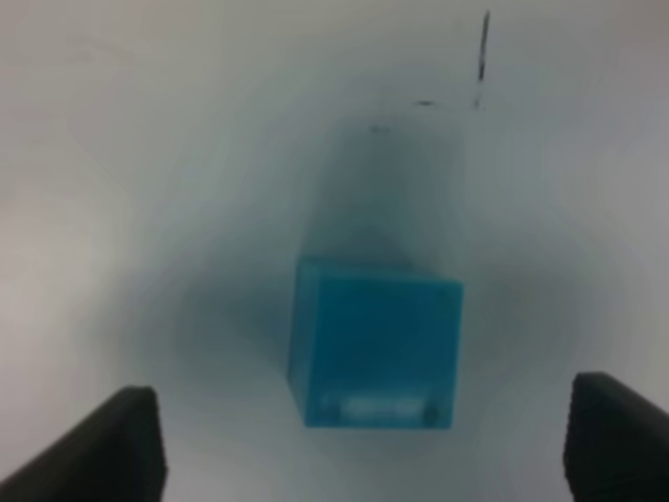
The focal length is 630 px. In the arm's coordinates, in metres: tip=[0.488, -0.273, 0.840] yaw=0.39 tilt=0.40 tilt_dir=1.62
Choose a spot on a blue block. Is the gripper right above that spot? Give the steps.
Blue block: pixel (374, 340)
Spot straight below the gripper: (320, 370)
Error right in the image ≈ 0.014 m
Error up in the image ≈ 0.007 m
Image right, in the arm's axes = (cos(yaw), sin(yaw)) = (cos(0.39), sin(0.39)) = (0.925, 0.380)
Image up, in the arm's axes = (-sin(yaw), cos(yaw)) = (-0.380, 0.925)
Move = error right * image right + error up * image up = 0.014 * (0.925, 0.380) + 0.007 * (-0.380, 0.925) = (0.010, 0.012) m
New position = tip + move = (0.488, -0.273) + (0.010, 0.012) = (0.498, -0.261) m
Distance to move = sqrt(0.010^2 + 0.012^2) = 0.016 m
Lined up (within 0.02 m)? 0.016 < 0.02, so yes
